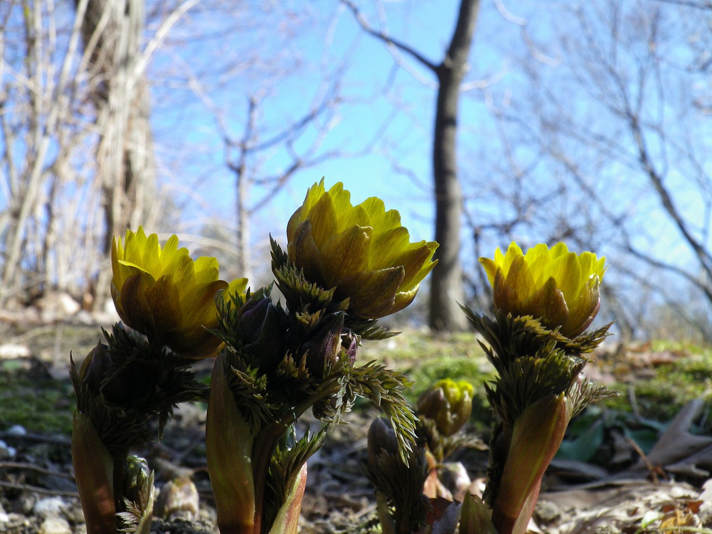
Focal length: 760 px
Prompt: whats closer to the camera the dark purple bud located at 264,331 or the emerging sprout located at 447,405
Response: the dark purple bud

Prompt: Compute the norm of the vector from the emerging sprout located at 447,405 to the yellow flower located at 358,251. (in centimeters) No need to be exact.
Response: roughly 10 cm

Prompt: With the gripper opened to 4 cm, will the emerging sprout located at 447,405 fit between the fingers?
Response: yep

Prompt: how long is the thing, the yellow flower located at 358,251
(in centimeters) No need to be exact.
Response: roughly 4 cm

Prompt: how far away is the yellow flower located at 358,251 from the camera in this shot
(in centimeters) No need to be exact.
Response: roughly 18 cm

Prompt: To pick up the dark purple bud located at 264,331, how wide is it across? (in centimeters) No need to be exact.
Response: roughly 1 cm

